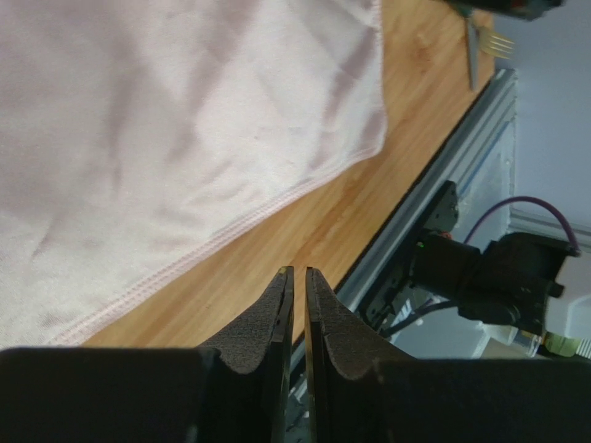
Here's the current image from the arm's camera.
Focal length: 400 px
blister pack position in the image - blister pack not found
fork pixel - (494, 45)
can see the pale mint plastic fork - no
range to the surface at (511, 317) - 35.1 cm
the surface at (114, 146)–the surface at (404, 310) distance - 37.6 cm
